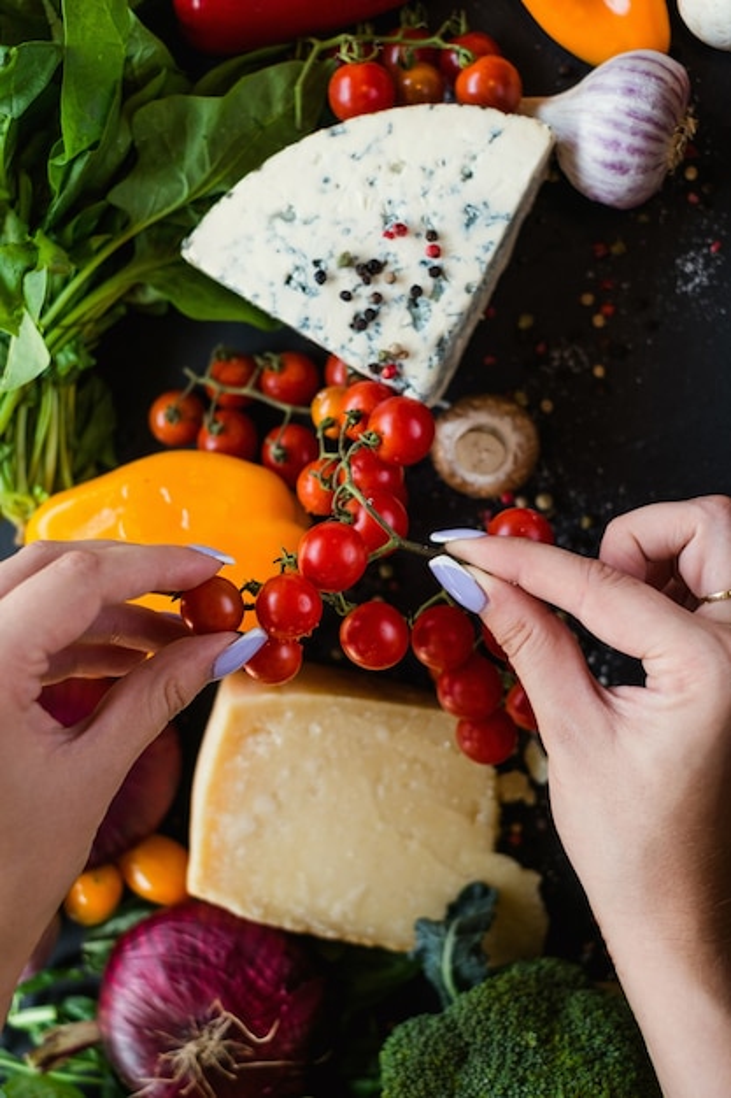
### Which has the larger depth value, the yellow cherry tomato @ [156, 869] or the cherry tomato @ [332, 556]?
yellow cherry tomato

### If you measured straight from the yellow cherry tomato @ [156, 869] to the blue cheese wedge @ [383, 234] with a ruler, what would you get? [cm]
26

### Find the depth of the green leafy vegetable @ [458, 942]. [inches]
26

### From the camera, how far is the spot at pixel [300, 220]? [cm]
64

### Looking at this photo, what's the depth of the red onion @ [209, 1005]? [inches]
26

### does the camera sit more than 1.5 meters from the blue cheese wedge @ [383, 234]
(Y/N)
N

